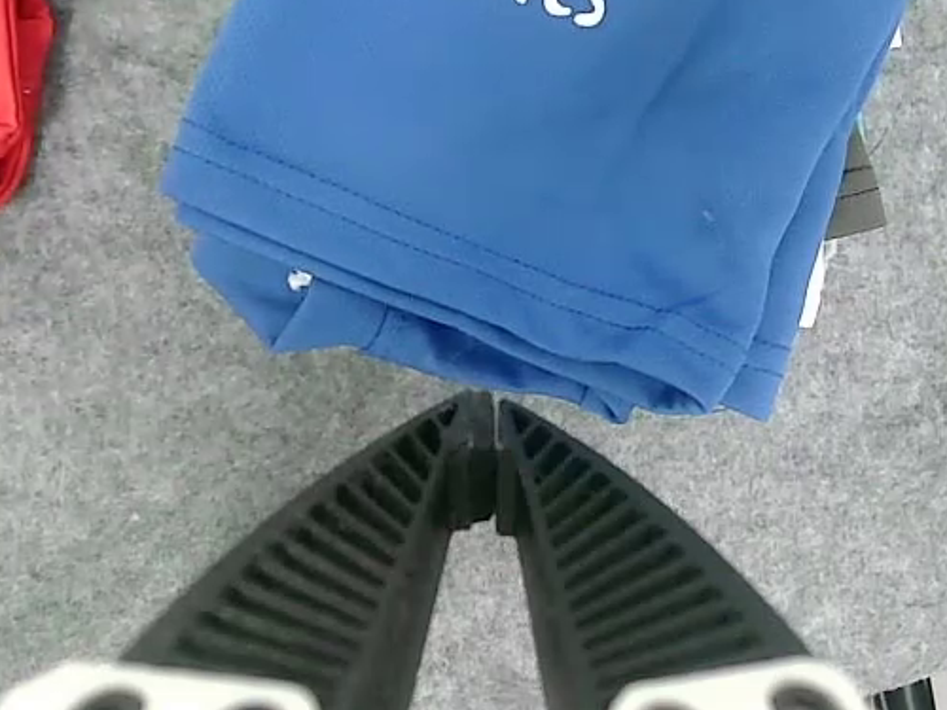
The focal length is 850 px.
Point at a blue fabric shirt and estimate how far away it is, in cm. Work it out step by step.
Pixel: (536, 80)
Edge pixels: (232, 10), (846, 138)
Span in pixels = √((846 − 232)² + (138 − 10)²) = 627 px
Actual span ≈ 15.0 cm
Distance from the camera = focal length × actual span / span in pixels = 850 × 15.0 / 627 = 20.3 cm
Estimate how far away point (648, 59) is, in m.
0.208
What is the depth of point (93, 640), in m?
0.263
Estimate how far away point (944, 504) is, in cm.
32.3
